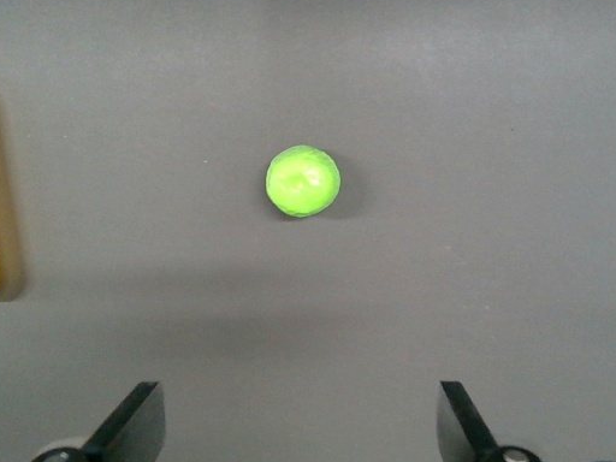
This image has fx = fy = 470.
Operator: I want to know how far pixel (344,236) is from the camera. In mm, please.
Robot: 538 mm
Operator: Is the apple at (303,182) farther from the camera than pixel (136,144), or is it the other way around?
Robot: pixel (136,144)
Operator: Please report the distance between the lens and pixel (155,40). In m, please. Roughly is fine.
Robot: 0.51 m
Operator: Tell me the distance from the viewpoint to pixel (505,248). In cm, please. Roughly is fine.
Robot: 53 cm
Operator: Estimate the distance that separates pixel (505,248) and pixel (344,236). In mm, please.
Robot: 185 mm
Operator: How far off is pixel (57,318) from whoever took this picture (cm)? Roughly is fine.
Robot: 59 cm
